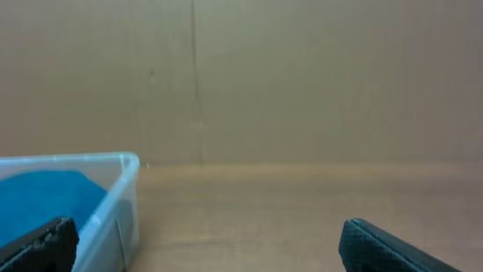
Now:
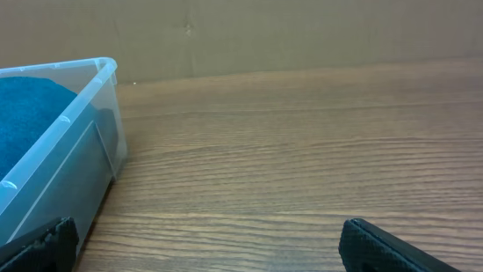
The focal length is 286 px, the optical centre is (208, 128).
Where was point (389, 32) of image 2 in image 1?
[381, 134]
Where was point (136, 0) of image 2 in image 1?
[157, 96]
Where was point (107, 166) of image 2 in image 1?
[121, 258]
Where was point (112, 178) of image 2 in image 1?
[124, 269]
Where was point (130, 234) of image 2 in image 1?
out of view
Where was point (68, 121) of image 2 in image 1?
[98, 222]
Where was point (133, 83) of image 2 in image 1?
[147, 165]
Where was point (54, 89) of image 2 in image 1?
[84, 184]
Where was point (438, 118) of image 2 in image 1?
[432, 224]
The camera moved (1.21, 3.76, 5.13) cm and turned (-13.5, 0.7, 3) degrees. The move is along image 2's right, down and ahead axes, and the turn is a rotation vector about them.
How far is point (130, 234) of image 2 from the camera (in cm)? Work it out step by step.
In image 1: out of view, so can't triangulate
Depth by eye ≈ 30.3 cm
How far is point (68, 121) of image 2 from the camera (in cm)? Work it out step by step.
In image 1: (98, 222)
Lens distortion: small
Without the rotation = (98, 222) rotated by (13.5, -0.7, -3) degrees = (103, 157)
Disparity in y = 157 − 121 = 36 px
Pixels from centre = 157 − 128 = 29 px
Depth = (focal length × move down − pixels from centre × move ahead) ÷ disparity = (286 × 3.76 − 29 × 5.13) ÷ 36 = (1075.36 − 148.77) ÷ 36 = 926.59 ÷ 36 = 25.7 cm
